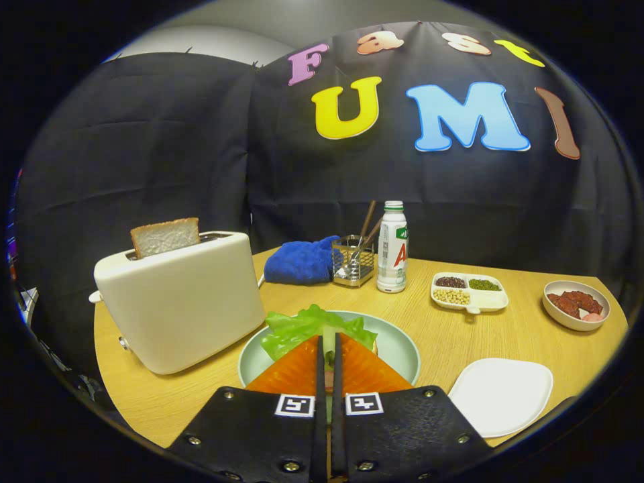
| the pale green plate at (399, 350) depth (m) | 0.240 |
| viewer distance to the blue cloth at (301, 261) (m) | 0.501 |
| lens-to-cream toaster at (184, 305) distance (m) | 0.212 |
| the wooden table at (451, 336) vs the white bottle at (393, 248) closest | wooden table |
| far object pixel (406, 210) vs pixel (294, 164) | pixel (294, 164) |
| pixel (258, 238) z-depth (m) | 1.114 |
| which nearer pixel (322, 153) or pixel (151, 272) | pixel (151, 272) |
| pixel (372, 177) depth from viewpoint (m) | 0.692 |
